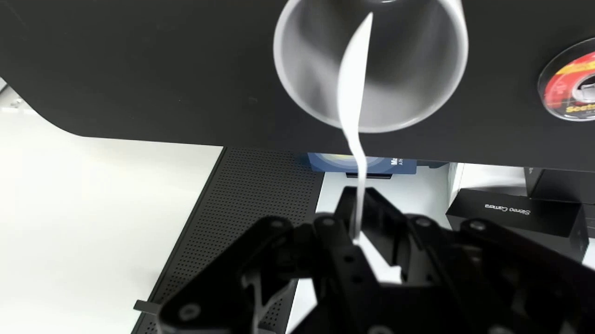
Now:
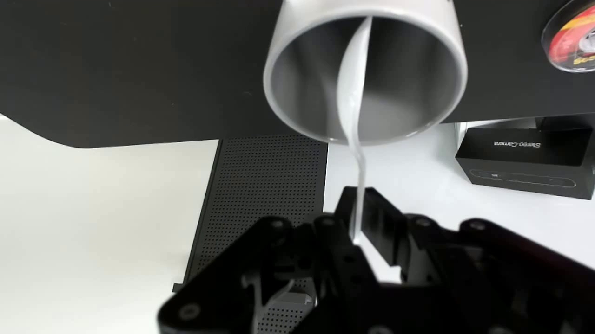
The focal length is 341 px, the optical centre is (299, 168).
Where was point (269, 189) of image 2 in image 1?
[256, 218]
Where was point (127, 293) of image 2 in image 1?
[85, 304]
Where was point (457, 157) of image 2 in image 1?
[447, 213]
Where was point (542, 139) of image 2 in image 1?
[532, 207]
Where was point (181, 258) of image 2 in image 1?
[150, 277]
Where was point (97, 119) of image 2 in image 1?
[102, 106]
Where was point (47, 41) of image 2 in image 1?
[75, 16]
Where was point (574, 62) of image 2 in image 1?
[567, 110]
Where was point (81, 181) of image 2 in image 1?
[68, 180]
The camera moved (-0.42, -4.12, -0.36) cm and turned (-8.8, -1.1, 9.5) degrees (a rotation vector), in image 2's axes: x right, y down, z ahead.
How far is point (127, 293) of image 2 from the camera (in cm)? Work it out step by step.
Same point in image 1: (85, 304)
Lens distortion: small
Without the rotation = (85, 304) rotated by (8.8, 1.1, -9.5) degrees = (125, 276)
Shift in y = 276 − 293 = -17 px
Pixels from centre = 276 − 168 = 108 px
Depth = (focal length × move down − pixels from centre × move ahead) / shift = (341 × (-4.12) − 108 × (-0.36)) / (-17) = (-1404.92 − (-38.88)) / (-17) = -1366.04 / (-17) = 80.4 cm
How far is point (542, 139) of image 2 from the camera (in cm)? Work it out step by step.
Same point in image 1: (532, 207)
Lens distortion: small
Without the rotation = (532, 207) rotated by (8.8, 1.1, -9.5) degrees = (541, 115)
Shift in y = 115 − 139 = -24 px
Pixels from centre = 115 − 168 = -53 px
Depth = (focal length × move down − pixels from centre × move ahead) / shift = (341 × (-4.12) − (-53) × (-0.36)) / (-24) = (-1404.92 − 19.08) / (-24) = -1424 / (-24) = 59.3 cm
